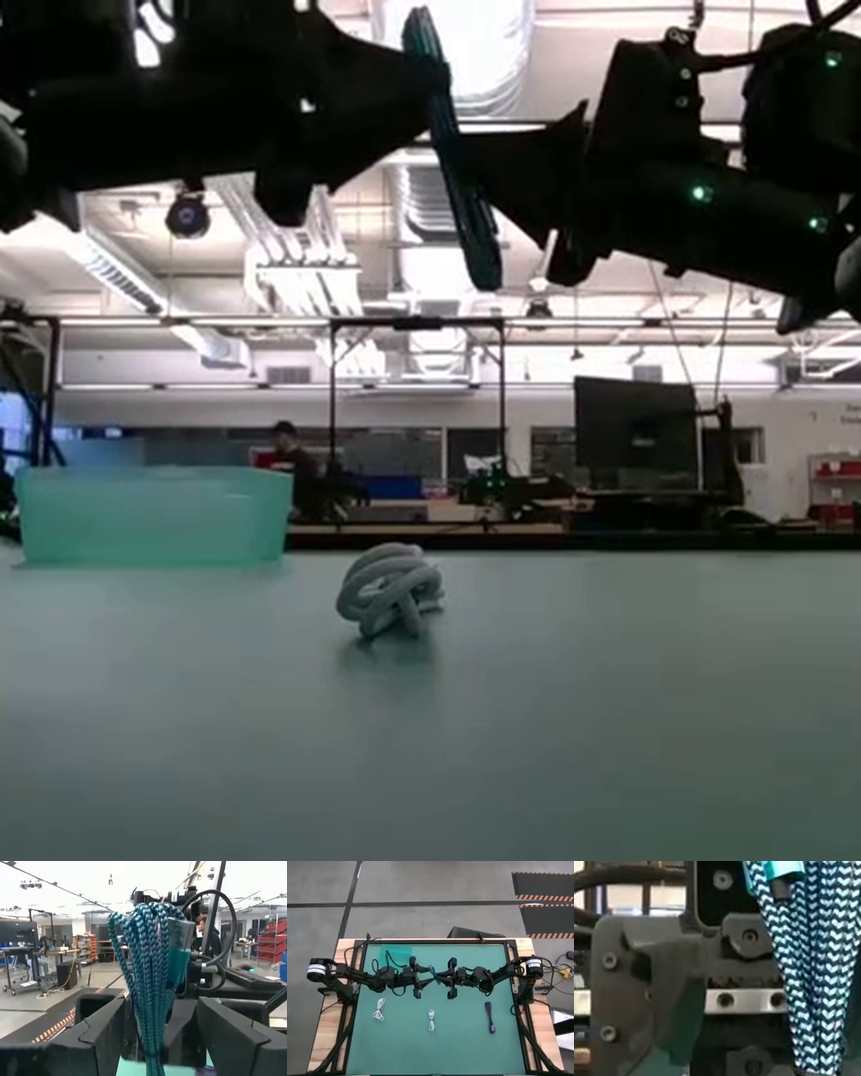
> What's the camera's distance to the point at column 759, row 864?
(1) 108 millimetres
(2) 51 millimetres
(1)
> Which is at less depth: the point at column 602, row 993 or the point at column 800, row 972?
(1) the point at column 602, row 993
(2) the point at column 800, row 972
(2)
> Guess how far the point at column 726, row 866 is from the lens.
(1) 326 millimetres
(2) 72 millimetres
(3) 119 millimetres
(4) 197 millimetres
(4)
> For this image, determine the depth of the point at column 749, row 1006.
(1) 169 millimetres
(2) 361 millimetres
(1)
> Which is nearer to us in this shot, the point at column 620, row 997 or the point at column 716, row 1047?
(1) the point at column 620, row 997
(2) the point at column 716, row 1047
(1)
> how far is the point at column 726, row 866 from the point at column 716, row 1047 in real life
(1) 74 millimetres
(2) 131 millimetres
(3) 41 millimetres
(4) 23 millimetres
(1)
> what's the real distance the point at column 800, row 972 to the point at column 749, row 1006
(1) 10 millimetres
(2) 19 millimetres
(3) 37 millimetres
(4) 70 millimetres
(4)
